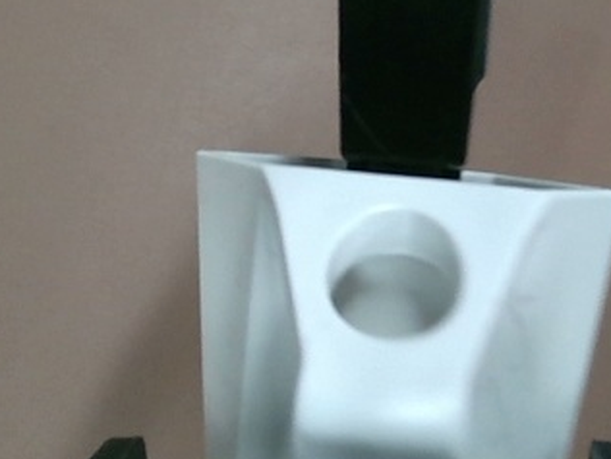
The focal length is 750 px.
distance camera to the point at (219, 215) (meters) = 0.251
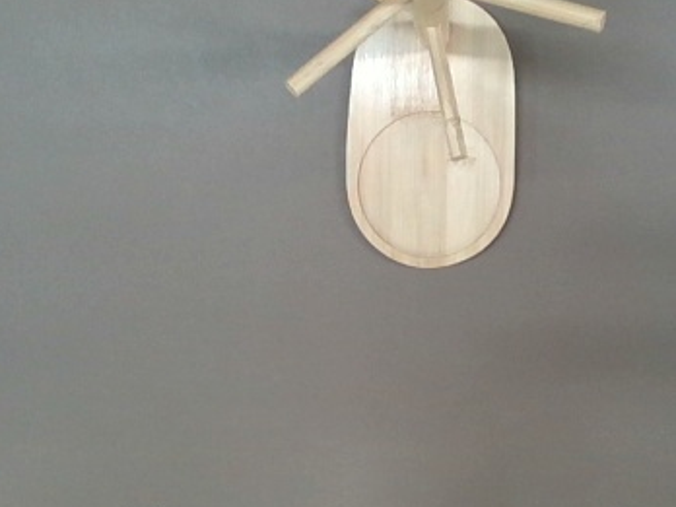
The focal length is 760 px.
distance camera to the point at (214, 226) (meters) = 0.656
